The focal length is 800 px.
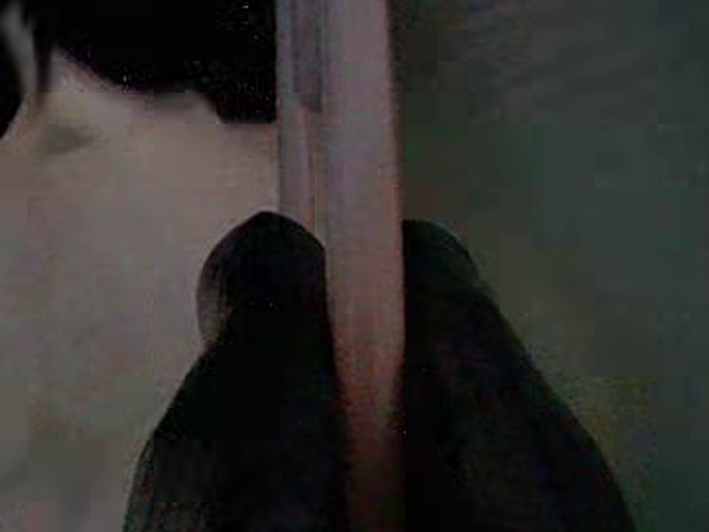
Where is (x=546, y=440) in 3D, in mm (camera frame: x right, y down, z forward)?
(15, 13, 64)

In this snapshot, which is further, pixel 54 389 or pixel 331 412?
pixel 54 389

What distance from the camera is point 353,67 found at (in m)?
0.07

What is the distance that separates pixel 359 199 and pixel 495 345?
0.69 inches

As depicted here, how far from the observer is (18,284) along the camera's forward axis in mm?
697

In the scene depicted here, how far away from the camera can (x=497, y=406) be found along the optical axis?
0.06 metres

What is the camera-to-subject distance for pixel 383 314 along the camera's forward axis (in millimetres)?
71

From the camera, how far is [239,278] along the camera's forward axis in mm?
75

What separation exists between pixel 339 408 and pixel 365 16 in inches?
1.45

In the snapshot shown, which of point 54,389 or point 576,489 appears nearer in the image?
point 576,489

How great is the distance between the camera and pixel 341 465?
0.06 m

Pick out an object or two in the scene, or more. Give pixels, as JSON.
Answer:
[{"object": "pale pink hanger", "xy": [343, 42]}]

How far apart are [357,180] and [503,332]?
19mm

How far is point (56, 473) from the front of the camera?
0.64 meters

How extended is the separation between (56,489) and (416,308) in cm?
64.6

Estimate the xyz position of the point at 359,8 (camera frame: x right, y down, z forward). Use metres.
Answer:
(0.000, -0.025, 0.075)

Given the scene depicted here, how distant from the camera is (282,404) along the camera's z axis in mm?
62
